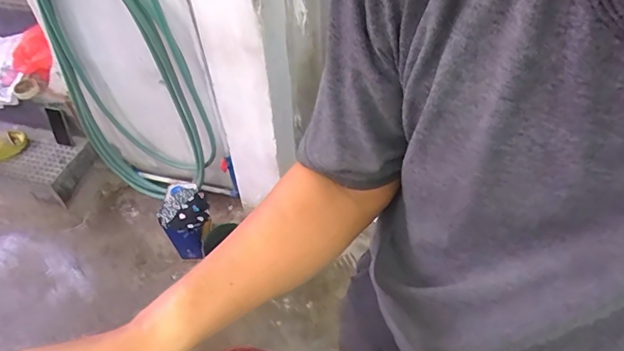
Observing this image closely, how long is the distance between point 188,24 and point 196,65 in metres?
0.159

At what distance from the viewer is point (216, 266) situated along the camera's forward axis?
1.211ft

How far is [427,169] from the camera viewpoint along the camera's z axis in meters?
0.306

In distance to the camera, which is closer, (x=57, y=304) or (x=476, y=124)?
(x=476, y=124)

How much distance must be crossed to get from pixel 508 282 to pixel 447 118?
127 millimetres

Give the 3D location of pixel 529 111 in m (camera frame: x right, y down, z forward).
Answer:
(0.120, -0.036, 0.241)

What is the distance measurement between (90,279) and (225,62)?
997mm

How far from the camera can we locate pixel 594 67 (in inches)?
8.03

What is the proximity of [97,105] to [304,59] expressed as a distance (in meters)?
1.004

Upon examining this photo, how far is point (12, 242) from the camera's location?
1.708m

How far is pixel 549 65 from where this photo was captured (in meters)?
0.223

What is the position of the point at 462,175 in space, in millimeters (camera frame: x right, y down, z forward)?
(98, 0, 284)

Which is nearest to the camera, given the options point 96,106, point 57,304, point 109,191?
point 57,304

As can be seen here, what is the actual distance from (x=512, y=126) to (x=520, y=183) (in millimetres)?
38

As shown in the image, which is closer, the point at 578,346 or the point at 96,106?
the point at 578,346

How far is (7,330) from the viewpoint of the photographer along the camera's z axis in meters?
1.335

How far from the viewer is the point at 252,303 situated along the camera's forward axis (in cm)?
37.0

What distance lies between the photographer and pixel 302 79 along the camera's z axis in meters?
1.157

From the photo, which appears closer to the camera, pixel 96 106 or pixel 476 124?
pixel 476 124

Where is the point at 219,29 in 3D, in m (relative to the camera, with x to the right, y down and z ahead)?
(-0.213, -0.336, 1.001)

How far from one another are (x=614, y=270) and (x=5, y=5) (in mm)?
2302

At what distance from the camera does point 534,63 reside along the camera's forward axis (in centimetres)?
22.5

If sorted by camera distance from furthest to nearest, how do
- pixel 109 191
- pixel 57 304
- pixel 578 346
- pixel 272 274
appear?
pixel 109 191 → pixel 57 304 → pixel 272 274 → pixel 578 346
